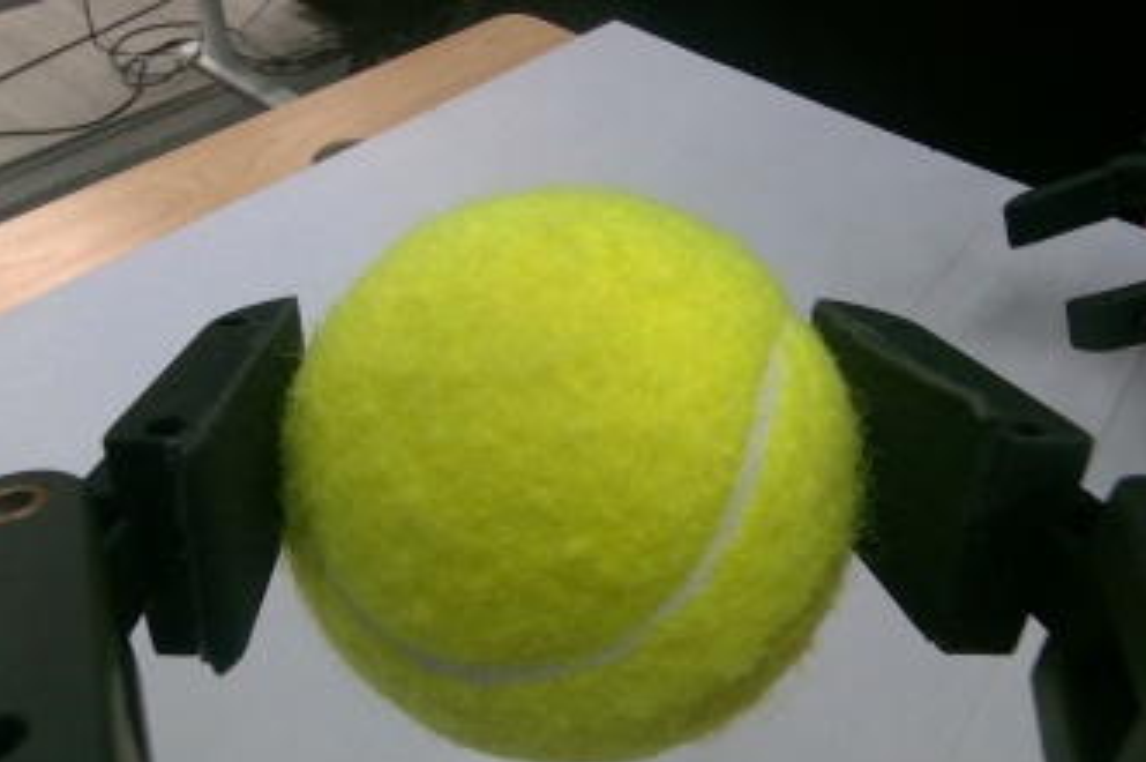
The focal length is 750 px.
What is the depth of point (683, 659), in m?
0.077
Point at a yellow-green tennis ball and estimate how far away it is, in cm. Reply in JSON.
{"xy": [569, 448], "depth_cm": 7.4}
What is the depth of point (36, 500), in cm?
7.2
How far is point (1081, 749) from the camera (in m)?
0.068
